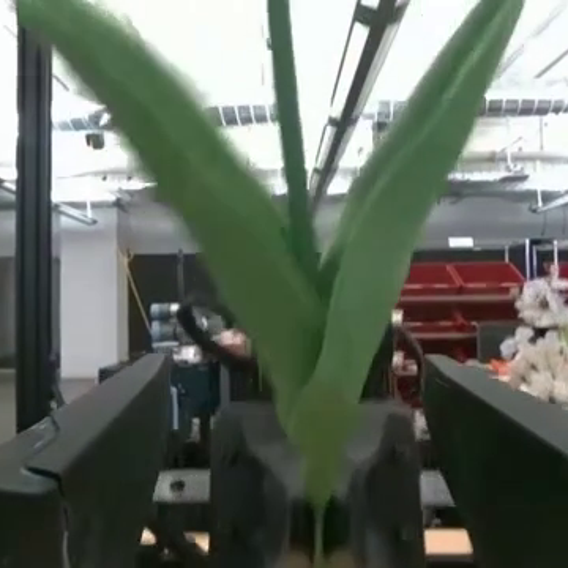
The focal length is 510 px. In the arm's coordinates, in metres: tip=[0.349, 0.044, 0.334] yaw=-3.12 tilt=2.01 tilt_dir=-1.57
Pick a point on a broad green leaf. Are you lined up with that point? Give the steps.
Broad green leaf: pixel (426, 142)
Going straight down, the gripper lands at: (302, 485)
Error right in the image ≈ 0.019 m
Error up in the image ≈ -0.029 m (measured parallel to the ground, though from here the point appears above the landing spot)
Image right, in the arm's axes = (cos(yaw), sin(yaw)) = (cos(-3.12), sin(-3.12)) = (-1.000, -0.022)
Image up, in the arm's axes = (-sin(yaw), cos(yaw)) = (0.022, -1.000)
Move = error right * image right + error up * image up = 0.019 * (-1.000, -0.022) + (-0.029) * (0.022, -1.000) = (-0.020, 0.029) m
New position = tip + move = (0.349, 0.044) + (-0.020, 0.029) = (0.329, 0.073) m
Length of the move = sqrt((-0.020)^2 + 0.029^2) = 0.035 m
Lined up (within 0.02 m)? 0.035 >= 0.02, so no
